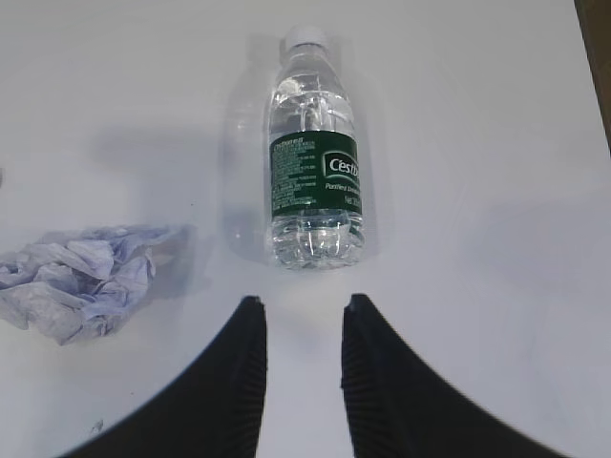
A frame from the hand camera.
What does the bottle seen at (317,215) measure across? Use a full sentence.
Measured across, the bottle seen at (317,215) comes to 57mm.
longest dimension the bottle seen at (317,215)
Use a full sentence.
In the real world, the longest dimension of the bottle seen at (317,215) is about 174mm.
